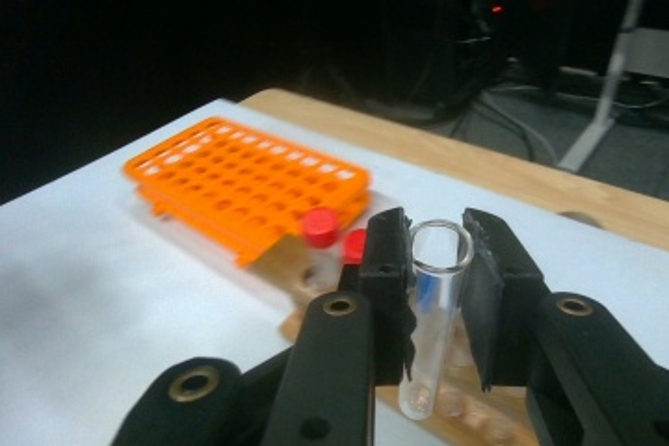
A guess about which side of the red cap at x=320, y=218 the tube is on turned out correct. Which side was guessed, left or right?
Right

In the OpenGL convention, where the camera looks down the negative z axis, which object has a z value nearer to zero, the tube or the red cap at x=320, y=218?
The tube

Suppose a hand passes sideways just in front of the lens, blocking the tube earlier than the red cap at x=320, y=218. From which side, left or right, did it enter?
Right

